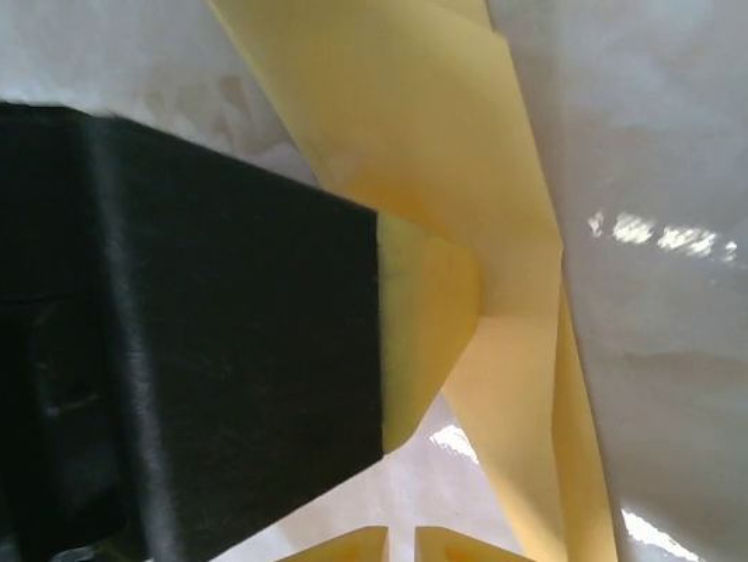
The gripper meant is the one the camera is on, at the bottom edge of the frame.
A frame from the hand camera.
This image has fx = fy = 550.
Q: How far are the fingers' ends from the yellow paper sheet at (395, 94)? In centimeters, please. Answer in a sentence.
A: From the fingertips, the distance to the yellow paper sheet at (395, 94) comes to 9.1 cm.
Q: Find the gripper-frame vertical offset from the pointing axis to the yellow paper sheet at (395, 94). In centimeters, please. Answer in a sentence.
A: The up/down offset of the yellow paper sheet at (395, 94) from the tool axis, in the gripper's frame, is 6.9 cm up.
